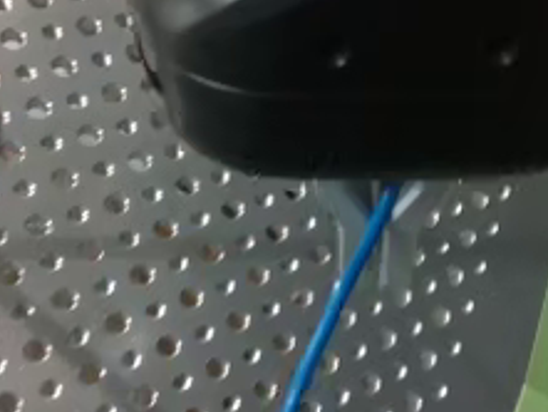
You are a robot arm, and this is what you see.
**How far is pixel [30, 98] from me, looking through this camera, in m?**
0.286 metres.

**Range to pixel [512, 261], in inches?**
13.1 inches.

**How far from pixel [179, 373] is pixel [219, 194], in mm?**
71 millimetres.

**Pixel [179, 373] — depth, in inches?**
10.9 inches.

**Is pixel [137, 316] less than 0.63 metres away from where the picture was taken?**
Yes.

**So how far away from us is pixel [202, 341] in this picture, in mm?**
282 millimetres.

